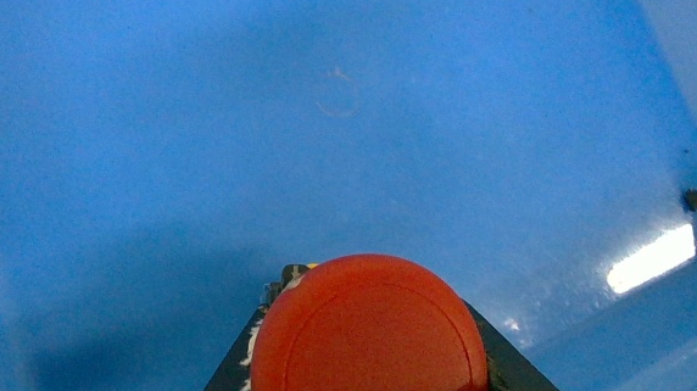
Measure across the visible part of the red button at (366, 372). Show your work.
True size ≈ 3.5 cm
Opposite edges: (251, 372), (486, 372)
Apparent size = 486 − 251 = 235 px
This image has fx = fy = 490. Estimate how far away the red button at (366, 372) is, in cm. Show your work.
Depth = focal length × true size / apparent size = 490 × 3.5 / 235 = 7.3 cm
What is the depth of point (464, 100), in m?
0.187
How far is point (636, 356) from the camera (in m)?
0.170
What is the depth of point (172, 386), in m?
0.129
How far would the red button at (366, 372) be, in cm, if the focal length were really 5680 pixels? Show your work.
Depth = focal length × true size / apparent size = 5680 × 3.5 / 235 = 84.6 cm
